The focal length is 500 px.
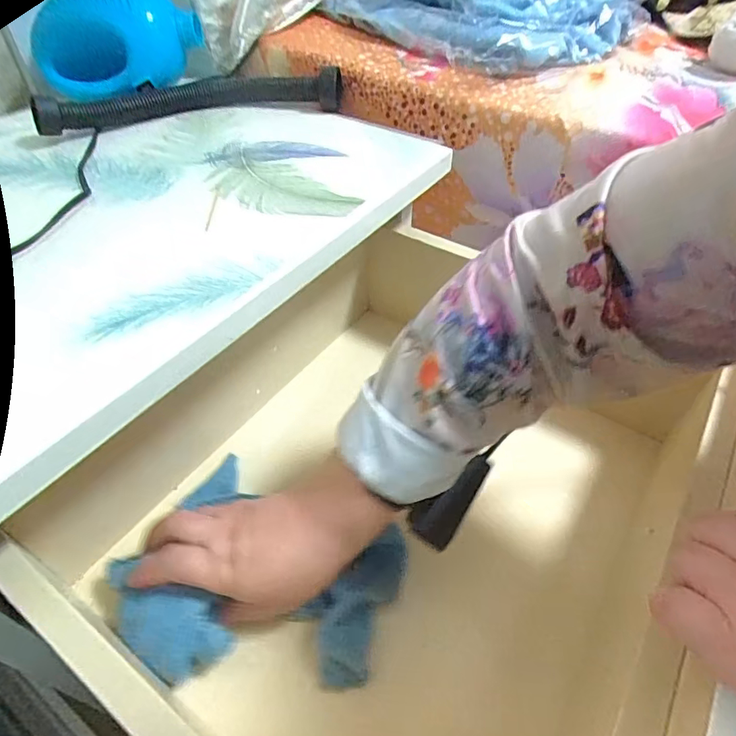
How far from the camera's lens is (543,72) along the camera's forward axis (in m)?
0.499

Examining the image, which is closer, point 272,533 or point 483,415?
point 483,415

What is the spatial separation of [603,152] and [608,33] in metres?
0.193

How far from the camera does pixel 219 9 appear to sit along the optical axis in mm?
566

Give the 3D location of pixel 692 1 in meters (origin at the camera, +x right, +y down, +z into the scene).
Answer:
(0.392, -0.443, 0.607)

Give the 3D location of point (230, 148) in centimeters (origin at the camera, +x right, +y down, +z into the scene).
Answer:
(-12.5, -20.0, 45.5)

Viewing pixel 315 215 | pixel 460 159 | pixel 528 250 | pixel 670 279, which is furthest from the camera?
pixel 460 159

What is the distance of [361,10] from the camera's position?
1.927 ft

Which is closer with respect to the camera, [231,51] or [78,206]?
[78,206]

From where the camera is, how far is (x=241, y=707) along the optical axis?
310 mm

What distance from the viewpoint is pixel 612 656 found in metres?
0.322

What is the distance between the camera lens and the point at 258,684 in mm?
318

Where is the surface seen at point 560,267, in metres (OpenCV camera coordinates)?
(0.092, -0.048, 0.239)

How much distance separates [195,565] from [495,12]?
56.5cm

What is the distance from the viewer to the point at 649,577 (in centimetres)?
34.1

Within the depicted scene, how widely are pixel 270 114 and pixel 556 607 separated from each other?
518mm

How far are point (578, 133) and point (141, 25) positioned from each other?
0.432 m

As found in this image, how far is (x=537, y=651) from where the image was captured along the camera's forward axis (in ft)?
1.088

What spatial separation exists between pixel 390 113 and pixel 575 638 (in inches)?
19.45

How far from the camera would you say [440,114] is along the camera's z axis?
19.37 inches

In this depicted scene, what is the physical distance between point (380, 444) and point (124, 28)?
481mm

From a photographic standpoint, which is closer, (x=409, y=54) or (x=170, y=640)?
(x=170, y=640)

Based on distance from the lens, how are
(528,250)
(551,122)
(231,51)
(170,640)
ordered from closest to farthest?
(528,250)
(170,640)
(551,122)
(231,51)
